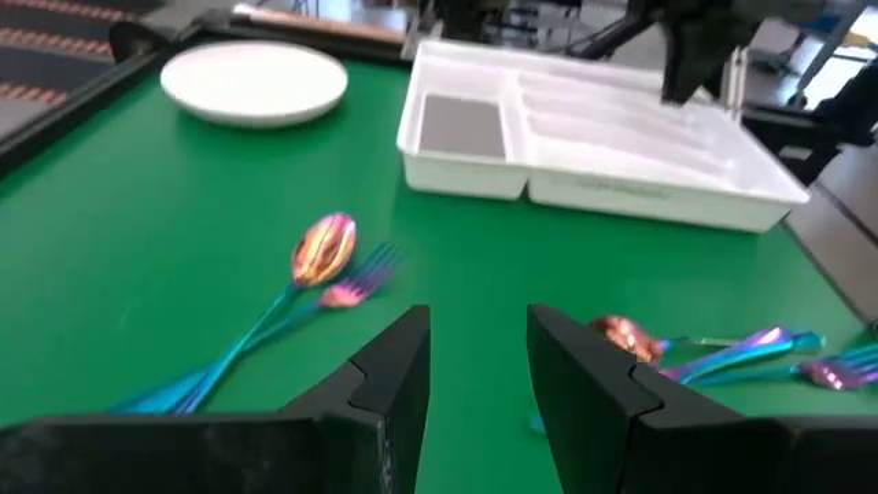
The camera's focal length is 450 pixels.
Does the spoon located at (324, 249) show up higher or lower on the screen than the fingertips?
In the image, the spoon located at (324, 249) appears higher than the fingertips.
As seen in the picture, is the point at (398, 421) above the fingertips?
No.
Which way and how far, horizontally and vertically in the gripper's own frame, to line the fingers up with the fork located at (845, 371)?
In the gripper frame, pointing the fingers straight at the fork located at (845, 371) calls for a shift of 29.0cm to the right and 14.0cm down.
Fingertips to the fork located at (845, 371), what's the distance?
The fork located at (845, 371) lies roughly 37.0cm from the fingertips.
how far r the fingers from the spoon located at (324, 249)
The distance separating the spoon located at (324, 249) from the fingertips is 24.1cm.
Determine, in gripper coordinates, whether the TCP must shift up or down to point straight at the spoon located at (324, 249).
To aim directly at the spoon located at (324, 249), the end effector must shift, in its own frame, down.
